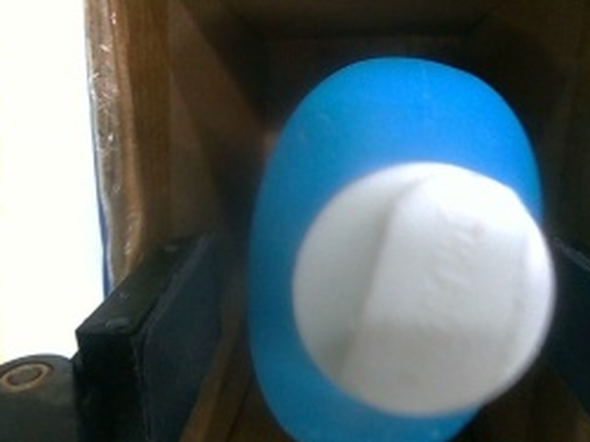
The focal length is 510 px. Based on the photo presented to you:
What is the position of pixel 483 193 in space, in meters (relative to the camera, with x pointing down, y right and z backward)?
(-0.004, 0.026, -0.069)

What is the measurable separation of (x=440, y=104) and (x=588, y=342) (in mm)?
45

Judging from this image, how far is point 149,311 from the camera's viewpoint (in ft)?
0.231

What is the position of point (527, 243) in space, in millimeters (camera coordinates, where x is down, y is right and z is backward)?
(3, 30, -64)

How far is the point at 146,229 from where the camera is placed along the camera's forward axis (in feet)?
0.290

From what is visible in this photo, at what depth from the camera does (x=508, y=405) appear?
133 millimetres

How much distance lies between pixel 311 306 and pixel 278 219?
0.016 meters

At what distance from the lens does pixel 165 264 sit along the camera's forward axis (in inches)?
3.35

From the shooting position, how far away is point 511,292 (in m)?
0.063

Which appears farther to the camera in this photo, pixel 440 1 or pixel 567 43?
pixel 440 1

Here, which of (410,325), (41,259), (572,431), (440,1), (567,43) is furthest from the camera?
(41,259)

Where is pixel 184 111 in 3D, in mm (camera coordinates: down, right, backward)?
(-26, -27, -126)

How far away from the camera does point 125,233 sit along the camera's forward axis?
0.088 m

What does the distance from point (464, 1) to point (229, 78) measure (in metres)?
0.079

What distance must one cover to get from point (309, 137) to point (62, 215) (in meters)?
0.227

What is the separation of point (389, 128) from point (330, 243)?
1.9 cm

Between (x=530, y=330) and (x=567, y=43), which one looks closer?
(x=530, y=330)

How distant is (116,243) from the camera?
0.090m

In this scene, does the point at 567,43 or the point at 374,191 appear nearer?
the point at 374,191

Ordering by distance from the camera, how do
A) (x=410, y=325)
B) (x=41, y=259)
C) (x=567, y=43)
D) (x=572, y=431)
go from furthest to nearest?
1. (x=41, y=259)
2. (x=567, y=43)
3. (x=572, y=431)
4. (x=410, y=325)

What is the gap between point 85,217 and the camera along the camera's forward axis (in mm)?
268

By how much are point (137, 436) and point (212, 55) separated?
0.369 ft

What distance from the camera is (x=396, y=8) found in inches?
6.72
